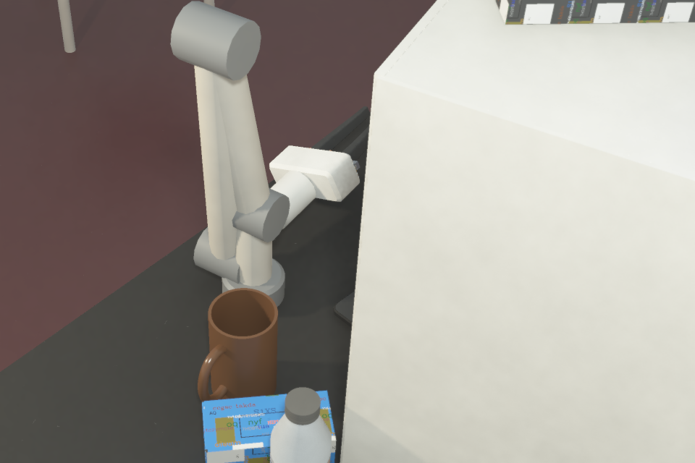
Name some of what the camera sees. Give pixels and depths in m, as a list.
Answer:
- bottle (301, 430): 0.901 m

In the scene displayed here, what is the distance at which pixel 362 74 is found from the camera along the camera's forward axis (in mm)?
2787

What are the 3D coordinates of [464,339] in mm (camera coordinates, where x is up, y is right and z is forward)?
(-80, 87, 793)

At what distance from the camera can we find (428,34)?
72.4 centimetres

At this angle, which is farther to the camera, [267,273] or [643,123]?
[267,273]

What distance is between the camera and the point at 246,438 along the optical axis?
982 mm

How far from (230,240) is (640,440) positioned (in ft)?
1.71

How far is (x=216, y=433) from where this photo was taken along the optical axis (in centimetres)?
98.4

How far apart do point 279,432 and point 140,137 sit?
1.73m

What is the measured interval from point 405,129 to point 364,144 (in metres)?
0.59

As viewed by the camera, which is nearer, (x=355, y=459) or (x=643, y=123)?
(x=643, y=123)

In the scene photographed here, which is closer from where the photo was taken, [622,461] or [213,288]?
[622,461]

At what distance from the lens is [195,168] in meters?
2.47

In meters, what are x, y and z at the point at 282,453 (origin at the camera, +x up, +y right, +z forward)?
(-0.190, -0.055, 0.914)

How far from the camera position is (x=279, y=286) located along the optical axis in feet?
3.89

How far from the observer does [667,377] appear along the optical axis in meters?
0.72

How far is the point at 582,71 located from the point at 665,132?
0.07 meters

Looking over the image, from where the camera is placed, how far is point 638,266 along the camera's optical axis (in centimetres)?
67.9
